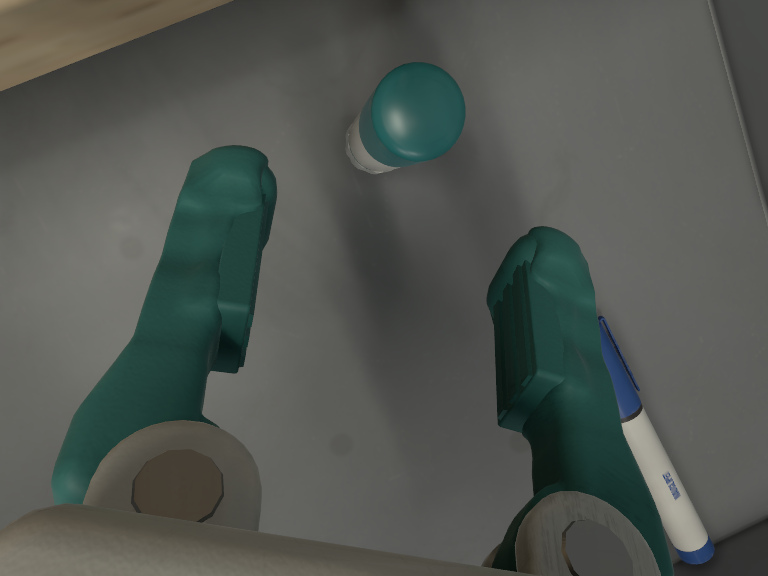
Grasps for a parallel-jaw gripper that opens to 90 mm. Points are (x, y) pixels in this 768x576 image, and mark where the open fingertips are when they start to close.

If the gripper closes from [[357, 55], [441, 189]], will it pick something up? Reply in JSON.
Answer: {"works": true}

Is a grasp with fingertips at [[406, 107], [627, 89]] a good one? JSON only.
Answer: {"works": false, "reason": "finger_hits_object"}

